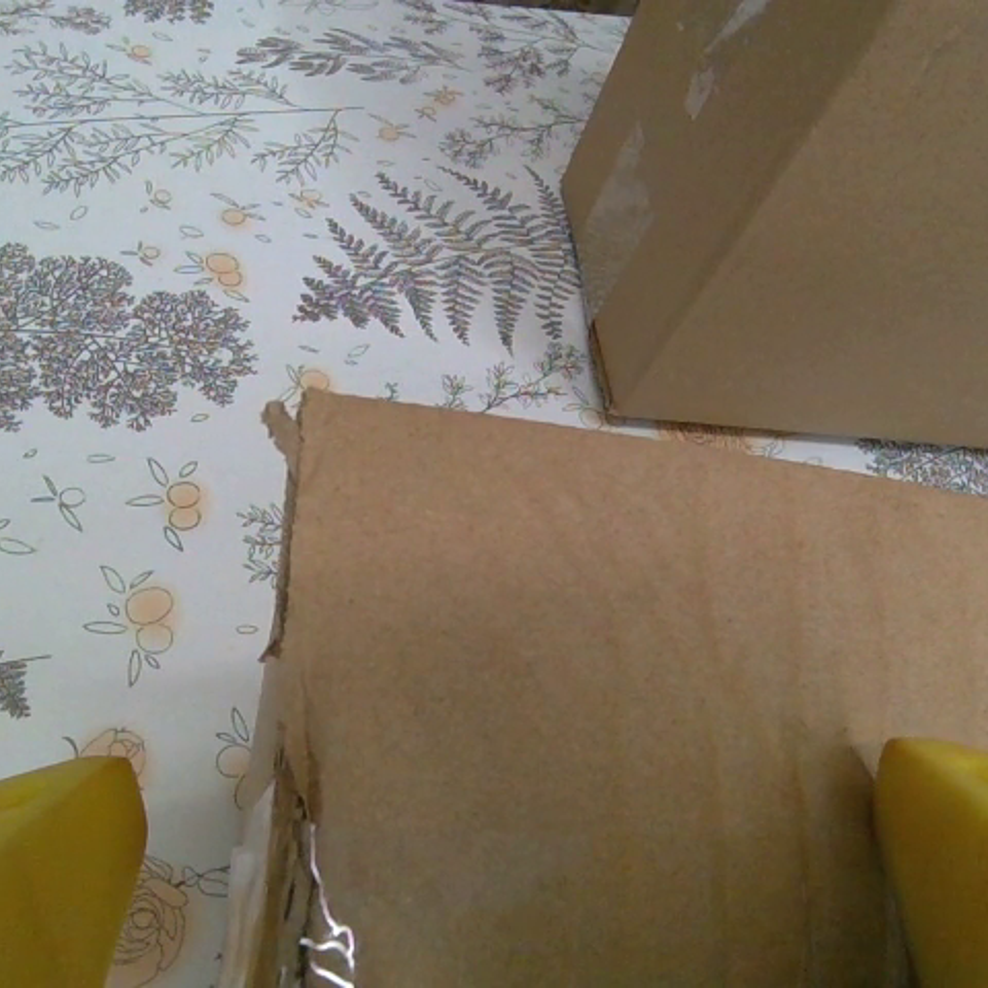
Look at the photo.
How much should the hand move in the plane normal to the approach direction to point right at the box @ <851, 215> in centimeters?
Right: 10.2 cm, up: 4.5 cm.
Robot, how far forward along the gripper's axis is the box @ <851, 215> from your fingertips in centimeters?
16.9 cm.
